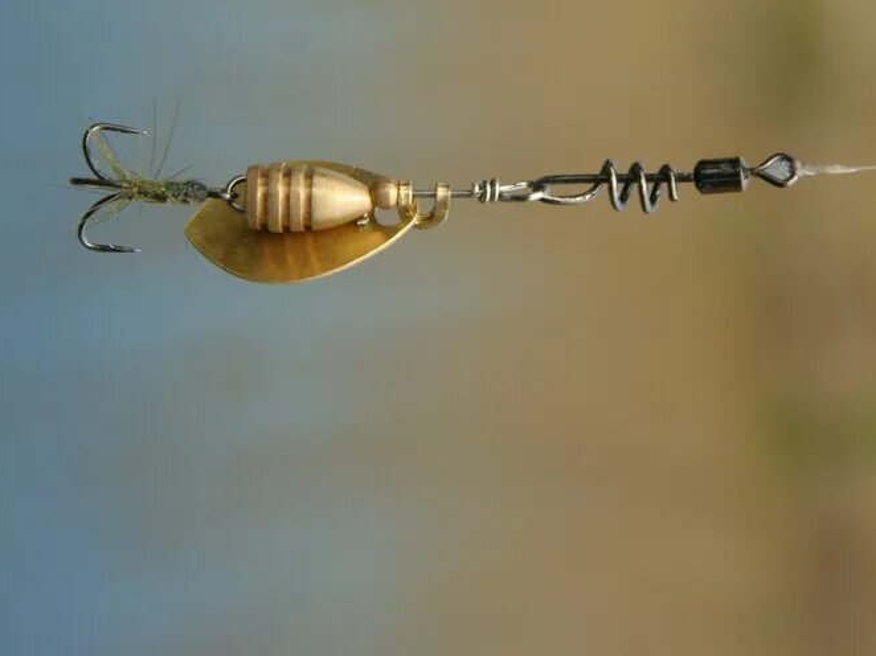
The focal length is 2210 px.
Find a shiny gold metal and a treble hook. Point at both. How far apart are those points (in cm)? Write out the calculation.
Shiny gold metal: pixel (293, 247), depth ≈ 21.2 cm
Treble hook: pixel (99, 184), depth ≈ 21.8 cm
Offset across the image ≈ 2.1 cm
Depth offset = 21.8 − 21.2 = 0.6 cm
Total distance = √(offset across the image² + depth offset²) = √(2.1² + 0.6²) = 2.2 cm
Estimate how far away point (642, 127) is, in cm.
25.0
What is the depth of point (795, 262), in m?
0.25
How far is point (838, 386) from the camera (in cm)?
24.6
